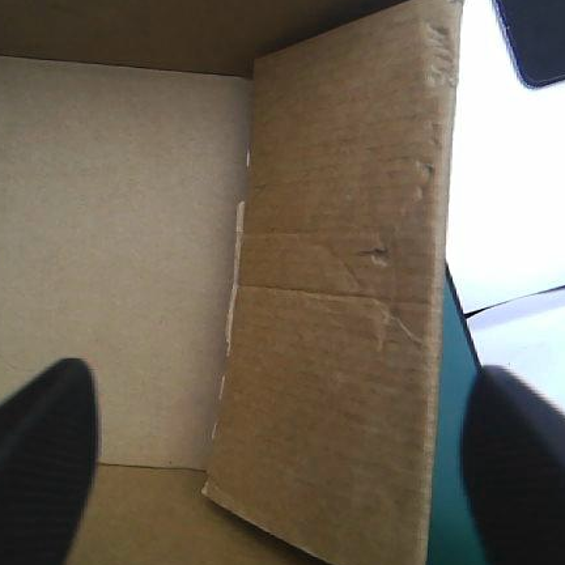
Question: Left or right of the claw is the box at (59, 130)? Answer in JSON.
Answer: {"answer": "left"}

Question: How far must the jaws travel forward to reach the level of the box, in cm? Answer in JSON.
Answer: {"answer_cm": 19.1}

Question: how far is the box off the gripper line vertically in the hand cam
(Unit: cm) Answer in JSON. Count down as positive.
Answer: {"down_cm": -1.5}

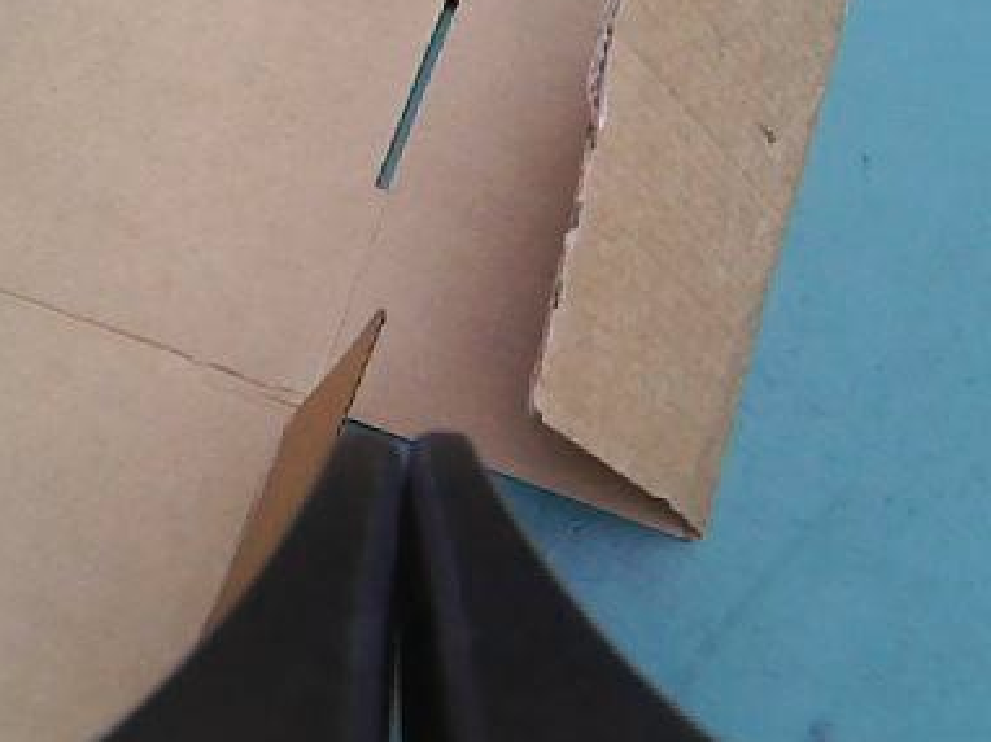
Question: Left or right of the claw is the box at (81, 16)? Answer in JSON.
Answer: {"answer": "left"}

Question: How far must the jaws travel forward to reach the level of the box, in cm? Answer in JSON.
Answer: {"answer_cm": 25.8}

